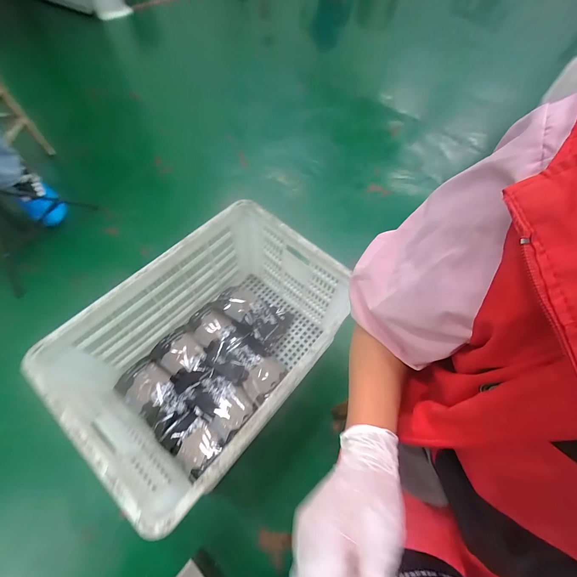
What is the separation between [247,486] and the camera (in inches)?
28.69

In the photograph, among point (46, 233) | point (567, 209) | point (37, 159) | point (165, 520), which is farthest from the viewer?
point (37, 159)

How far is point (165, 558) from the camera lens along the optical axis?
62.9 centimetres

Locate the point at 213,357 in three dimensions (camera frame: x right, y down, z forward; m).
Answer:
(-0.237, 0.216, 0.871)

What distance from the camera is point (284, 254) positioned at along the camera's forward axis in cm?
81.0

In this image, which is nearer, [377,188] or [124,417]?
[124,417]

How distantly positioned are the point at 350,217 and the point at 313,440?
3.022 ft

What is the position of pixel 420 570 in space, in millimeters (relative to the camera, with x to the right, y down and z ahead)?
(94, 200, 197)

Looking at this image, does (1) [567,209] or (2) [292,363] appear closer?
(1) [567,209]

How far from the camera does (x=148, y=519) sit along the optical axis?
1.425 ft

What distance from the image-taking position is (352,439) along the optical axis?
251mm

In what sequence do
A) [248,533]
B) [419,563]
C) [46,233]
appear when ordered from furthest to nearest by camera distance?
1. [46,233]
2. [248,533]
3. [419,563]

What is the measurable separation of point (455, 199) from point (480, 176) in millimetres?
25

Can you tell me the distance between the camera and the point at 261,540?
0.681 m

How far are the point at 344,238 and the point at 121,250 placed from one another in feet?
3.325

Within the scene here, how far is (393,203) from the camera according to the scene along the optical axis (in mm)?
1250

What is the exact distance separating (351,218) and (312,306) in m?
0.562

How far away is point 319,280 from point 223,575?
0.732 metres

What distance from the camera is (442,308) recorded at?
209 millimetres

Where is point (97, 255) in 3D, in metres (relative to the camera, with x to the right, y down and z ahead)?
(-0.785, -0.135, 1.135)

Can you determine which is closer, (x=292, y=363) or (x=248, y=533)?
(x=248, y=533)

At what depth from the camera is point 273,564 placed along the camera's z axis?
0.658 metres

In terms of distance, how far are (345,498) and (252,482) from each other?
668 mm
